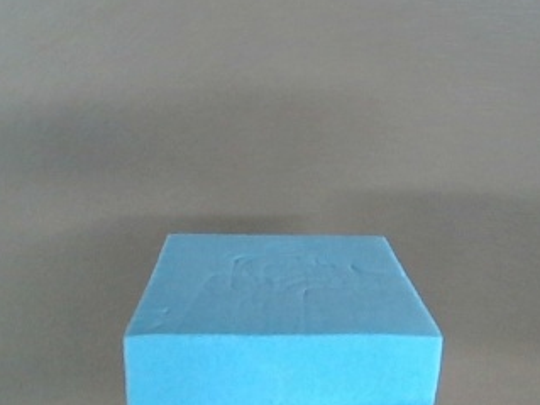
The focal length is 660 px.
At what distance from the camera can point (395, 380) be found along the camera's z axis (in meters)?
0.123

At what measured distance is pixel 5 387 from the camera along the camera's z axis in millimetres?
282

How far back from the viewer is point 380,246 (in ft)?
0.562

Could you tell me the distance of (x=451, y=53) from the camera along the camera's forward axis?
0.752 feet

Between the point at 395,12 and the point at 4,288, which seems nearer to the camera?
the point at 395,12

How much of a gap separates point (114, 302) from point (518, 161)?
6.53 inches

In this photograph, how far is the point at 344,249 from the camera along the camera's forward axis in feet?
0.548

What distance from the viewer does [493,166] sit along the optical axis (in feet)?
0.779

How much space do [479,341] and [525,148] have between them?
0.258 ft

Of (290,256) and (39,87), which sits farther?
(39,87)

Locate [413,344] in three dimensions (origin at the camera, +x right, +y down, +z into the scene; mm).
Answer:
(27, 27, 122)

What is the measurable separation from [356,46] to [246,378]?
0.147 meters

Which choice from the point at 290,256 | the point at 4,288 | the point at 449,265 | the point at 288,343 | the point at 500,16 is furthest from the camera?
the point at 4,288

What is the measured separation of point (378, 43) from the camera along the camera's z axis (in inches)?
9.13

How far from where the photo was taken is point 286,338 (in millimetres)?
121

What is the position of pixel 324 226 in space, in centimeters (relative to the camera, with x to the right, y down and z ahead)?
(2.1, 0.9, 25.2)

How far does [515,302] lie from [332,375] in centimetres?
15.2

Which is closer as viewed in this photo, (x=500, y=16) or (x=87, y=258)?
(x=500, y=16)

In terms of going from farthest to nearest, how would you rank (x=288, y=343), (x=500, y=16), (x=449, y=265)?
(x=449, y=265)
(x=500, y=16)
(x=288, y=343)

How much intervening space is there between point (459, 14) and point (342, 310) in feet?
0.458

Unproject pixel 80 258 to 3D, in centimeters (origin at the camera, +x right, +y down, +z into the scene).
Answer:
(-7.4, 2.2, 26.4)

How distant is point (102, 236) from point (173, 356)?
150mm

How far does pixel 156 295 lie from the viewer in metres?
0.137
